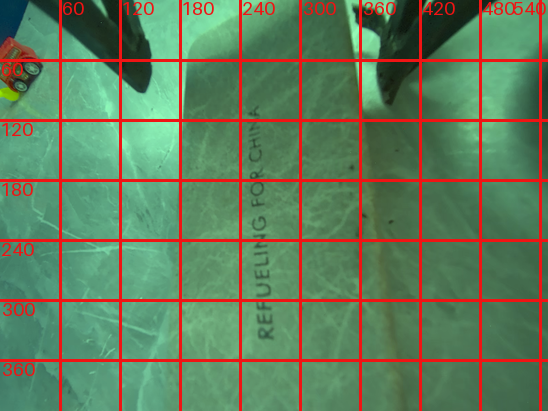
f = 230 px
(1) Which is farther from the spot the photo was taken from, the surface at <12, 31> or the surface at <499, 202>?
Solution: I think the surface at <12, 31>.
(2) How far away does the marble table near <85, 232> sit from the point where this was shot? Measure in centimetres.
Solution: It's 15.2 centimetres away.
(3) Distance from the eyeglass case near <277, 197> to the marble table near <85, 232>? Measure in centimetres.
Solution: Looks like 15.5 centimetres.
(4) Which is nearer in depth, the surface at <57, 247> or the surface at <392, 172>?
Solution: Looks like the surface at <392, 172>.
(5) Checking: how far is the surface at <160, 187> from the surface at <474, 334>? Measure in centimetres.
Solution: Straight line: 15.1 centimetres.
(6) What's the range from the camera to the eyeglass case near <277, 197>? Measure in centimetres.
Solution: 7.2 centimetres from the camera.
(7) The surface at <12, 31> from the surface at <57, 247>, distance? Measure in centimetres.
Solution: Close to 39.7 centimetres.
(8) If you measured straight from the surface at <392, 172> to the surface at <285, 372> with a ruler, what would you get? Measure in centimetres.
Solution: About 7.5 centimetres.
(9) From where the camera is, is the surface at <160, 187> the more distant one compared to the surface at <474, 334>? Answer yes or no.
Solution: Yes
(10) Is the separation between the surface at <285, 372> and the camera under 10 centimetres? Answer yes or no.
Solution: Yes
